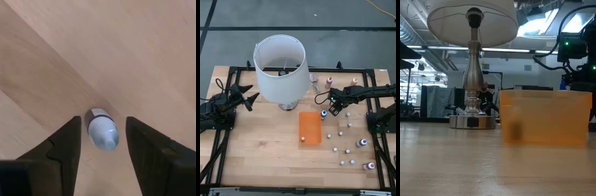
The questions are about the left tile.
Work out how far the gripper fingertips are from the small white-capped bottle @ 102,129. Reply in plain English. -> The gap between the jaw tips and the small white-capped bottle @ 102,129 is about 0.5 cm.
